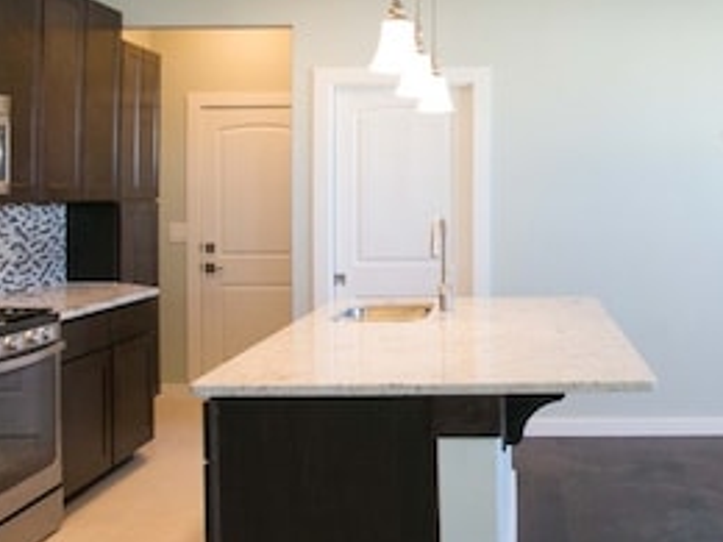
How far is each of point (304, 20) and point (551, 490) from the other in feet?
9.10

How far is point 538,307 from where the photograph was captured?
3625 mm

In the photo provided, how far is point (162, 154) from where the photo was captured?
21.2 feet

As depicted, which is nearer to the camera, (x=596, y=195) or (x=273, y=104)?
(x=596, y=195)

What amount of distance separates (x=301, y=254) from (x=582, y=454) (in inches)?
71.7

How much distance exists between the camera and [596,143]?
16.1 ft

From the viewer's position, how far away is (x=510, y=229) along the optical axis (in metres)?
5.02

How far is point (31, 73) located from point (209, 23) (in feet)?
4.03

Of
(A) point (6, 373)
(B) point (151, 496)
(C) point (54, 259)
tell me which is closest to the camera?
(A) point (6, 373)

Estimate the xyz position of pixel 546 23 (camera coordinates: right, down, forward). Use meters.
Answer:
(0.99, -1.33, 4.91)

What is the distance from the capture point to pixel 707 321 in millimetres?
4878

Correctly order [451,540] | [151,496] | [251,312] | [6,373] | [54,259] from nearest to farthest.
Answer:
[451,540] → [6,373] → [151,496] → [54,259] → [251,312]

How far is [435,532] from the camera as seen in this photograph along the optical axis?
247 centimetres

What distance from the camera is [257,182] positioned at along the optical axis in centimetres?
631

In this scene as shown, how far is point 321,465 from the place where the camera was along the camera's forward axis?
2.52 m

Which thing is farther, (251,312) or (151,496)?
(251,312)

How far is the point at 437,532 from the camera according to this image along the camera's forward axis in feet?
8.08

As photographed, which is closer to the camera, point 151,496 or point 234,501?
point 234,501

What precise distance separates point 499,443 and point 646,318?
2759 mm

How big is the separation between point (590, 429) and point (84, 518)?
2439mm

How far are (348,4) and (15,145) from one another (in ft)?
5.99

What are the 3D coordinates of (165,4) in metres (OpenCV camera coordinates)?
(-1.03, -1.45, 5.33)

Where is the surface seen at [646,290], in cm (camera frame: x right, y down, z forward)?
(153, 11, 491)
